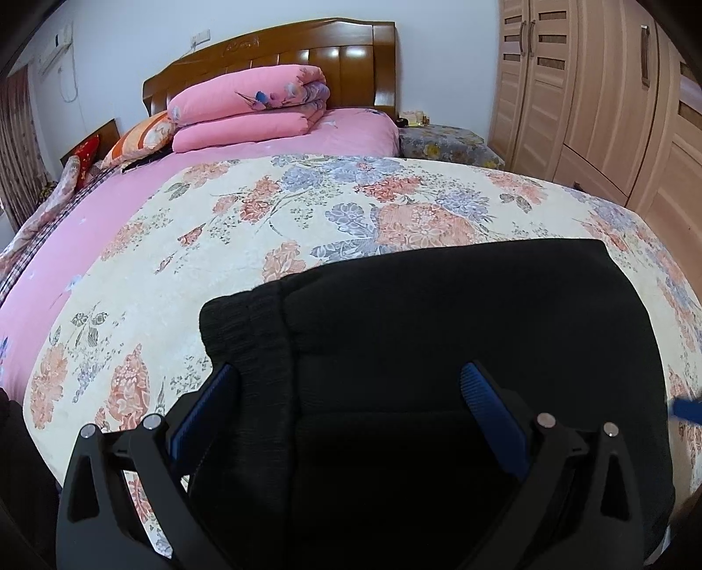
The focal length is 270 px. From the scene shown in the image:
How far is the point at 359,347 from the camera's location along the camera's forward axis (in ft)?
0.365

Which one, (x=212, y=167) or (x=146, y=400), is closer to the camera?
(x=146, y=400)

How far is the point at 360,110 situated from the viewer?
1149 millimetres

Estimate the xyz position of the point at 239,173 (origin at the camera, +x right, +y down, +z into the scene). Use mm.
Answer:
(-185, -197, 400)

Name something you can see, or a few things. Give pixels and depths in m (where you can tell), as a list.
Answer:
- wooden headboard [285,57]
- black pants [439,333]: 0.117 m
- floral bedspread [307,219]: 0.291 m
- covered nightstand [443,145]: 1.131 m
- wardrobe [592,88]

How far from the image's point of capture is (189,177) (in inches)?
16.34

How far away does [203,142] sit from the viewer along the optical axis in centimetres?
89.2

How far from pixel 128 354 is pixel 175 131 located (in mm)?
1275

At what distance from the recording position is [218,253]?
0.868 feet

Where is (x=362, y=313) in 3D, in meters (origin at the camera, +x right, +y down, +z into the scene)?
(0.006, 0.010, 0.118)

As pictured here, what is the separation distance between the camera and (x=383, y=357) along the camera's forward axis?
11.0 centimetres

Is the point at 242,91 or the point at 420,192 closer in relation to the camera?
the point at 420,192

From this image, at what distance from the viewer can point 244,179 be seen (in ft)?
1.262

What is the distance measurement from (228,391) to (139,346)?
0.165 metres

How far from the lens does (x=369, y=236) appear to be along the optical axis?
0.264 metres

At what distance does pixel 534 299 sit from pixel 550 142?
1.092 m

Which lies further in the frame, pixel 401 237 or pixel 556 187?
pixel 556 187

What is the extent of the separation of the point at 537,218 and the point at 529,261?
21.6 cm
